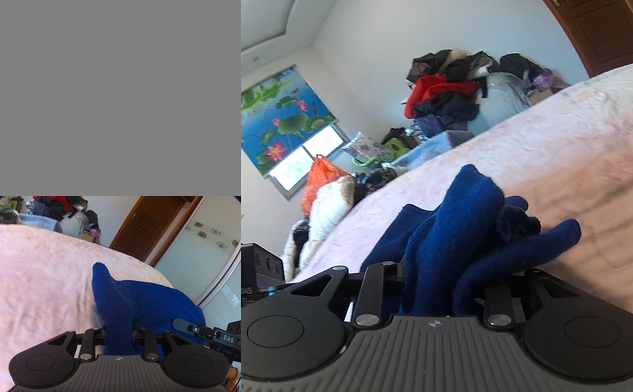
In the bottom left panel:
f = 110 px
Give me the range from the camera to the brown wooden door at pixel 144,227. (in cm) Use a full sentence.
Along the camera's viewing axis, the brown wooden door at pixel 144,227 is 199.8 cm out.
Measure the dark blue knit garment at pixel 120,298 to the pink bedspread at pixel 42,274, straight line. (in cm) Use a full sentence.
The distance of the dark blue knit garment at pixel 120,298 from the pink bedspread at pixel 42,274 is about 21.6 cm.
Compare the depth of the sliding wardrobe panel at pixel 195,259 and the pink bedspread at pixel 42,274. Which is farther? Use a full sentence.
Of the sliding wardrobe panel at pixel 195,259 and the pink bedspread at pixel 42,274, the one farther from the camera is the sliding wardrobe panel.
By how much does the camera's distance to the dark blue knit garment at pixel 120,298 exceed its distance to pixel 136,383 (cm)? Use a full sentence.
The additional distance from the camera to the dark blue knit garment at pixel 120,298, beyond pixel 136,383, is 10.2 cm.
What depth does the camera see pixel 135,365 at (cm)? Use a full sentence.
The depth of pixel 135,365 is 5.3 cm.
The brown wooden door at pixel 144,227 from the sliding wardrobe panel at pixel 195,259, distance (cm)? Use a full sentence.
Taking depth into account, the brown wooden door at pixel 144,227 and the sliding wardrobe panel at pixel 195,259 are 160.0 cm apart.
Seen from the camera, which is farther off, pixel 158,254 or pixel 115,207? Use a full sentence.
Of the pair pixel 158,254 and pixel 115,207, the one farther out is pixel 115,207.
